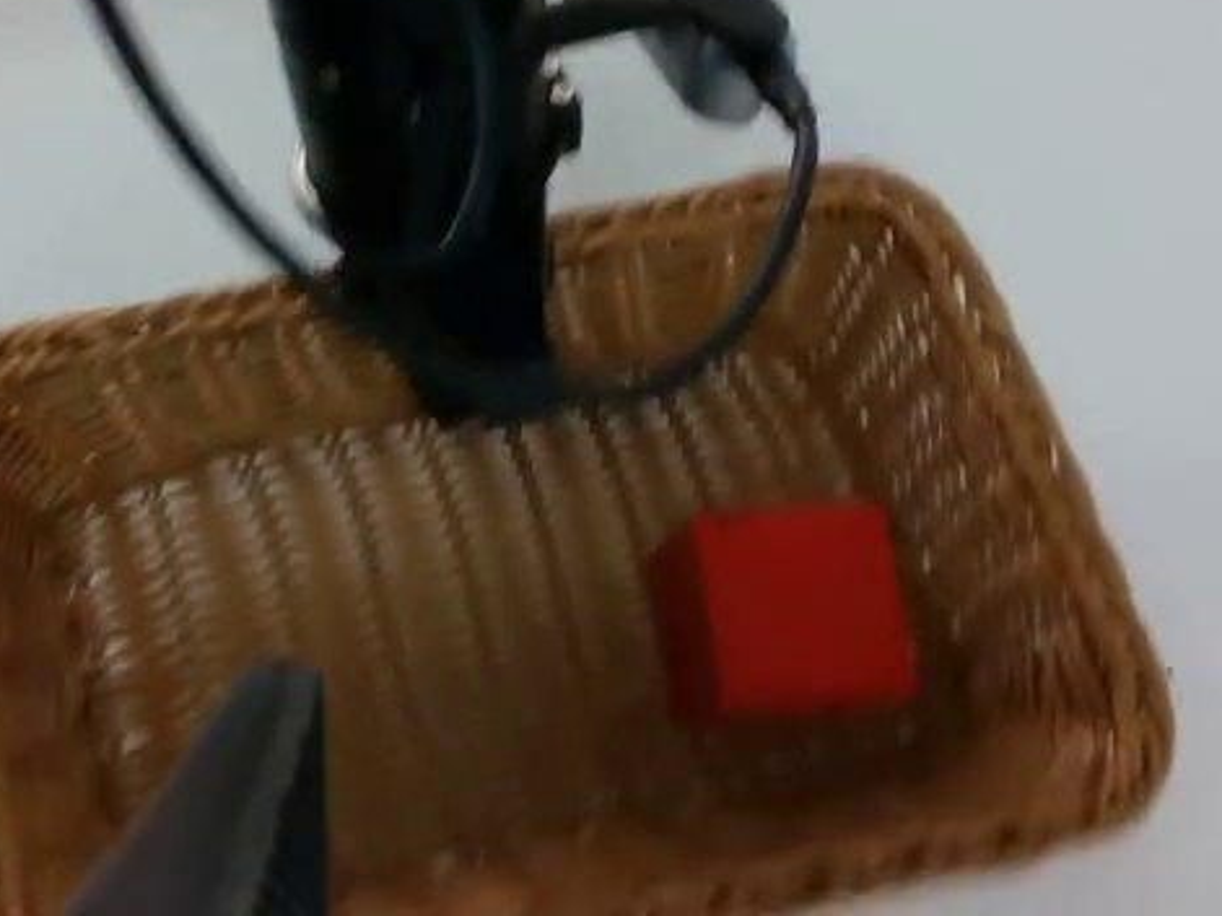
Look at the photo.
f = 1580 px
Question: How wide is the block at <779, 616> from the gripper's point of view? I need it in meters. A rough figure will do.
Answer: 0.08m

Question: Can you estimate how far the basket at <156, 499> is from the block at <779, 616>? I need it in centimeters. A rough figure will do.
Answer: 20cm

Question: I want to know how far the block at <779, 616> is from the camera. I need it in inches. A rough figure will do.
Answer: 18in

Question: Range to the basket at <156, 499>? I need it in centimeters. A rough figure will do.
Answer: 51cm

